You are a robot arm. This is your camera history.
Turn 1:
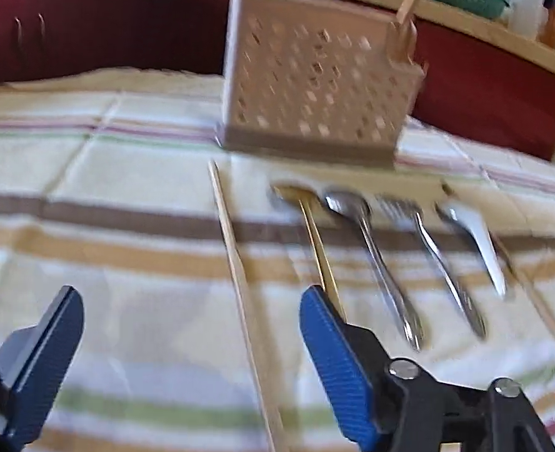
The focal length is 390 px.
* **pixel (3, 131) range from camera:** 29.9 centimeters
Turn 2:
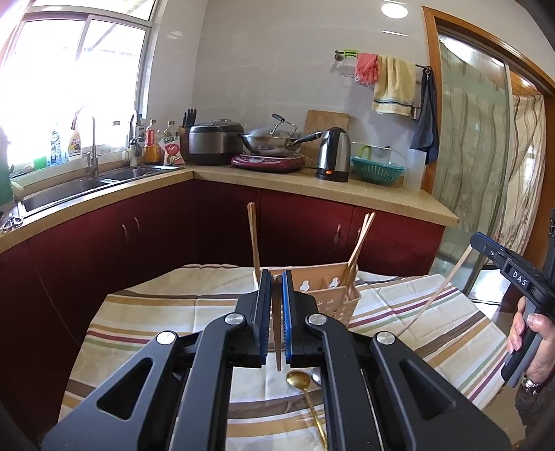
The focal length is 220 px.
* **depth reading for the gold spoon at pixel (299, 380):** 29.0 centimeters
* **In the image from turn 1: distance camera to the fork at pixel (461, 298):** 24.2 centimeters
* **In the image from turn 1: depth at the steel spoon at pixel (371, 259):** 26.0 centimeters
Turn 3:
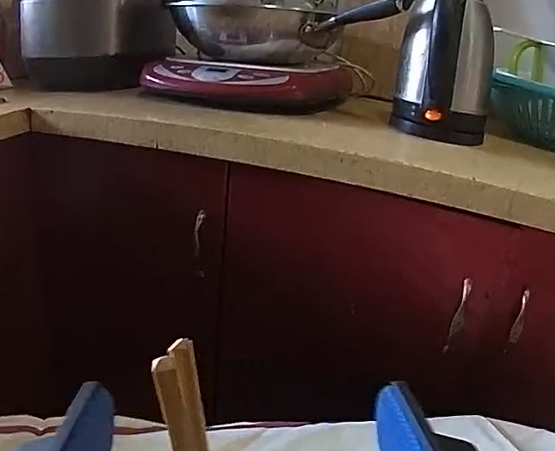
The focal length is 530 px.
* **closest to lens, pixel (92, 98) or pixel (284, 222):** Pixel (284, 222)
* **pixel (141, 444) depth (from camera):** 41.8 centimeters
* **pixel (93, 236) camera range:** 79.7 centimeters
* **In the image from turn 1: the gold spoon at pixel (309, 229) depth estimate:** 26.7 centimeters
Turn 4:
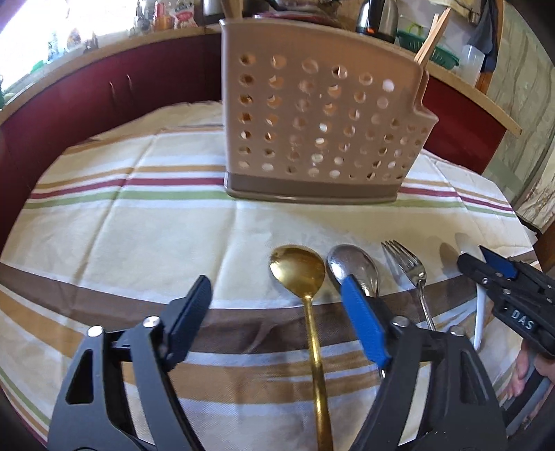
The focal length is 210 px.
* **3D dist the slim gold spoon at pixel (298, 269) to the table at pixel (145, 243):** 12.1 centimeters
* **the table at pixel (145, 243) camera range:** 14.9 centimeters
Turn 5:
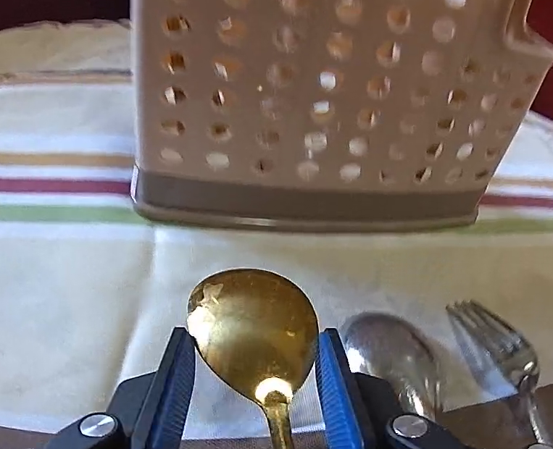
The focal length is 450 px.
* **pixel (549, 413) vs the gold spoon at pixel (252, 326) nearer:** The gold spoon at pixel (252, 326)
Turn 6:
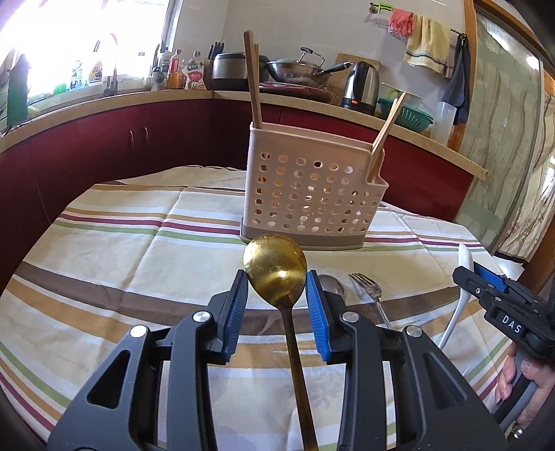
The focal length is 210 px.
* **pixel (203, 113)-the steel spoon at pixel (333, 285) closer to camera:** The steel spoon at pixel (333, 285)
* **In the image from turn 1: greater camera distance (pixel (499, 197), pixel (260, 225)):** Pixel (499, 197)
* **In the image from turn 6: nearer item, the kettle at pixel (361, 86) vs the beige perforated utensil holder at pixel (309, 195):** The beige perforated utensil holder
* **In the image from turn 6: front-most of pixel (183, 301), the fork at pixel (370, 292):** Pixel (183, 301)
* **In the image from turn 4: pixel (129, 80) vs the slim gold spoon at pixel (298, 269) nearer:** The slim gold spoon at pixel (298, 269)
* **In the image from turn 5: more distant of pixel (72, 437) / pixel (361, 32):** Pixel (361, 32)
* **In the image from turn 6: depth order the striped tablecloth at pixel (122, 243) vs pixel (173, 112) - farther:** Pixel (173, 112)
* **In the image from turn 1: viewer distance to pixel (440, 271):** 26.5 centimeters
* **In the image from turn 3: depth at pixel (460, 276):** 60.2 centimeters
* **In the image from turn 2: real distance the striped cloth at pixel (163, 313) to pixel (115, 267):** 40.6 centimeters
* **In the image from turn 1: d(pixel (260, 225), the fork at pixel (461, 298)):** 15.1 centimeters
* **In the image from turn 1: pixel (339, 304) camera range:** 21.8 centimeters
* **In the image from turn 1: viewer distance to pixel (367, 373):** 8.1 centimeters
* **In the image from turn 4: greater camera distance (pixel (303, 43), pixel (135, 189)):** Pixel (135, 189)
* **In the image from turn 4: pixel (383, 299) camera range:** 13.9 centimeters
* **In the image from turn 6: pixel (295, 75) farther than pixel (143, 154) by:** 16.5 centimeters
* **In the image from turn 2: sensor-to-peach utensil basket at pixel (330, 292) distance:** 31.2 centimeters
